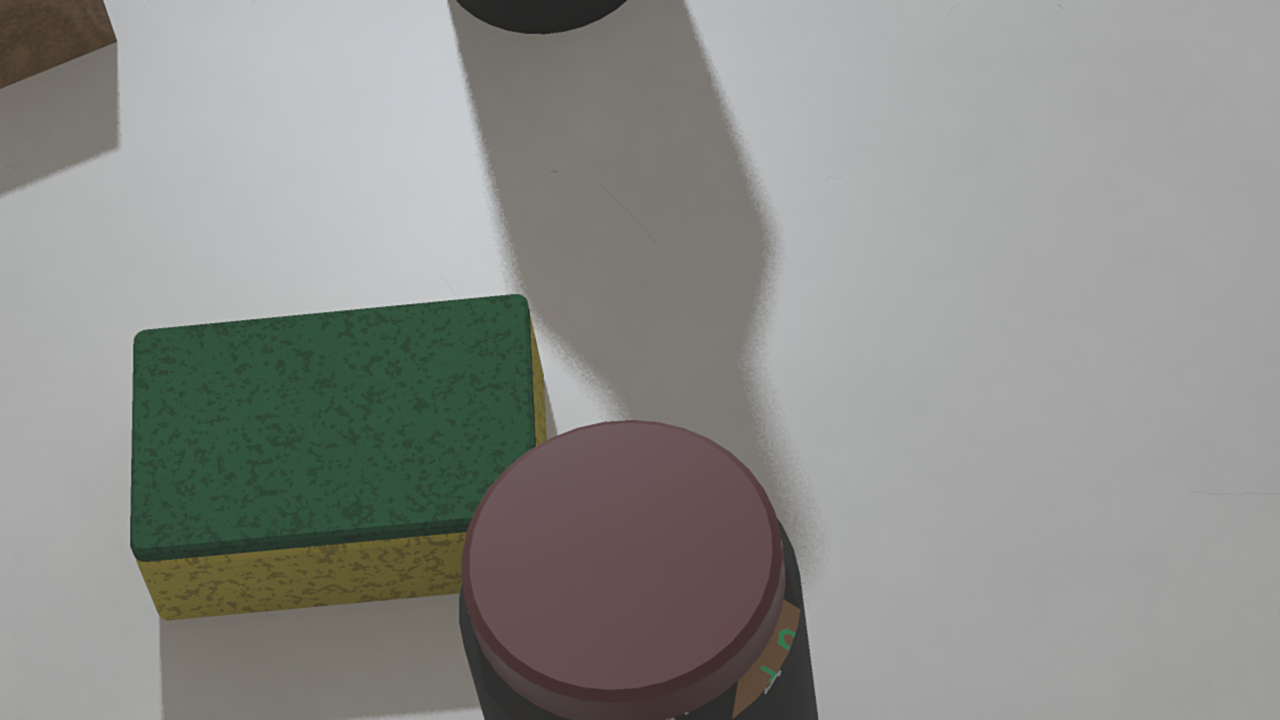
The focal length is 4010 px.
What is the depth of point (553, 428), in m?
1.01
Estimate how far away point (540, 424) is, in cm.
99.4
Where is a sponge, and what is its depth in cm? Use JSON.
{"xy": [324, 451], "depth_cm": 97.4}
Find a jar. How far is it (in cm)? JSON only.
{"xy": [633, 585], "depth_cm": 84.6}
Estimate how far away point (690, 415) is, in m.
1.01
